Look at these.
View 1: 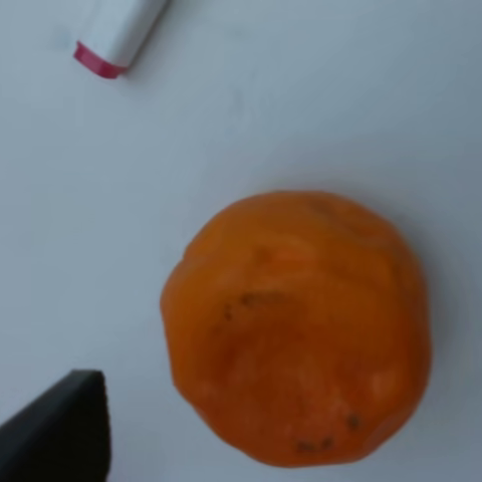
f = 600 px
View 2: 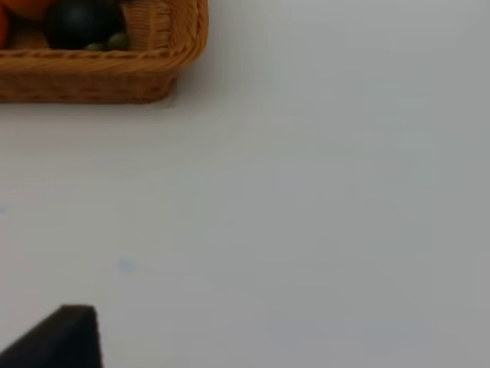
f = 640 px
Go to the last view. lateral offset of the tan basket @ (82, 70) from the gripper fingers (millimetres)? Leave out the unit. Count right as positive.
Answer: -155
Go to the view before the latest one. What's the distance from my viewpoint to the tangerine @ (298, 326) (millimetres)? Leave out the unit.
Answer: 143
